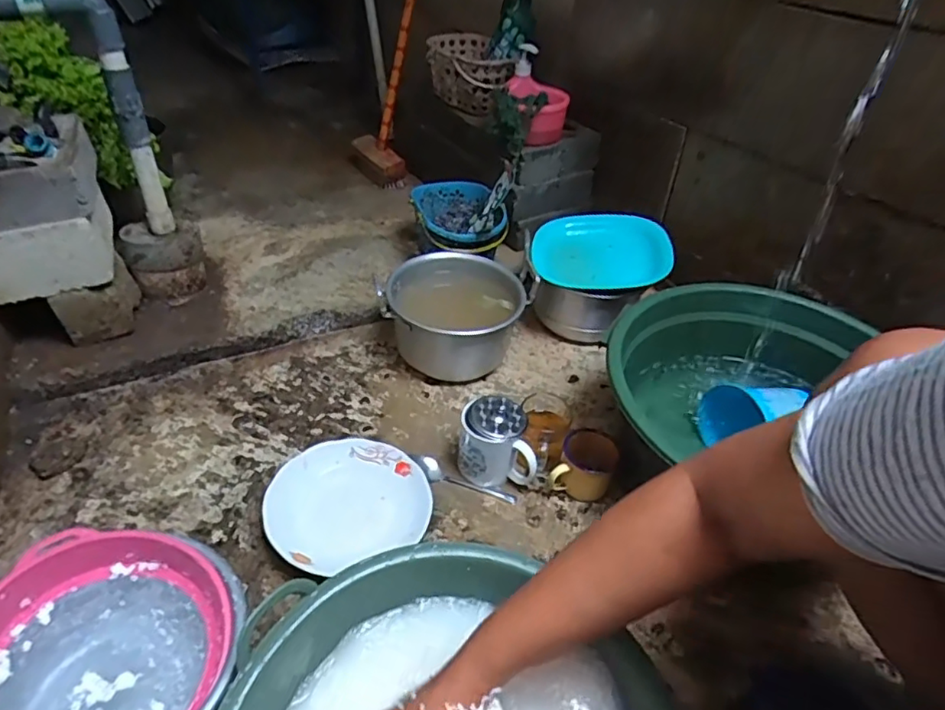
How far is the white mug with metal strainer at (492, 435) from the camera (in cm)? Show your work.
Endpoints: (497, 394), (497, 487)
True size ≈ 12.5 cm
Size in the image = 487 - 394 = 93 px
Focal length ≈ 590 px
Distance from the camera = focal length · true size / size in the image = 590 · 12.5 / 93 = 79.3 cm
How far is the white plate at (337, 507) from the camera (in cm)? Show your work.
Endpoints: (261, 507), (432, 507)
True size ≈ 21.2 cm
Size in the image = 432 - 261 = 171 px
Distance from the camera = focal length · true size / size in the image = 590 · 21.2 / 171 = 73.1 cm
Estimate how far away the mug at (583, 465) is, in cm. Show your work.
Endpoints: (599, 431), (570, 498)
True size ≈ 9.8 cm
Size in the image = √((599 - 570)² + (498 - 431)²) = 73 px
Distance from the camera = focal length · true size / size in the image = 590 · 9.8 / 73 = 79.2 cm
